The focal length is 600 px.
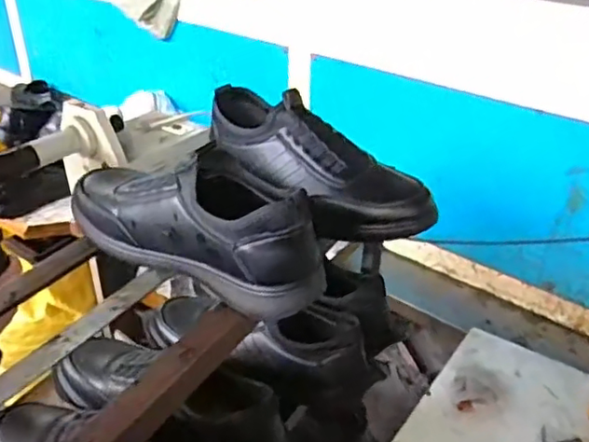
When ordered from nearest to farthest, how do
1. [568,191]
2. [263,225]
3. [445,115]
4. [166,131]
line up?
[263,225] < [568,191] < [445,115] < [166,131]

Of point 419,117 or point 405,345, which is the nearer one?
point 419,117

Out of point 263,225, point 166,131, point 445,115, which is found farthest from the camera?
point 166,131

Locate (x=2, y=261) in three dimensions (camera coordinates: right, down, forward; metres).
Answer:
(-0.574, 0.080, 1.181)

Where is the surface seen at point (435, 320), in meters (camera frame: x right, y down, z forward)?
(0.313, 0.220, 1.332)

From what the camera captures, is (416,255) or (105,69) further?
(105,69)

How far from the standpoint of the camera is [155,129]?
153.0 cm

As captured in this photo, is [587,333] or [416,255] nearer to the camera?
[587,333]

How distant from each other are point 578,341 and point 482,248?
1.025ft

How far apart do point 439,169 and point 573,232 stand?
34.4 cm

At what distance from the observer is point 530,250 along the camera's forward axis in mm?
1377

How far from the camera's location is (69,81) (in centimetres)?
243.2

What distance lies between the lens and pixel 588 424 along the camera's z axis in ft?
3.444

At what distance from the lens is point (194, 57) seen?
1.786 metres

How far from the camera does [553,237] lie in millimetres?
1321

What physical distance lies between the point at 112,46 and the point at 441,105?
3.987ft

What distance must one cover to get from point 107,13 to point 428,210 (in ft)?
5.599

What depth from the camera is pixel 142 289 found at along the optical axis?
0.530 meters

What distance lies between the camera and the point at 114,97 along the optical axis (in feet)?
7.203

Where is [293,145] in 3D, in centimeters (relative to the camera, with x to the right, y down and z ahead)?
(-0.1, -7.7, 61.9)

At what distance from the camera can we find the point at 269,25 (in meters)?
1.587

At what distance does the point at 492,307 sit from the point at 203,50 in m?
1.072

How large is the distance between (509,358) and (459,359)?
93mm
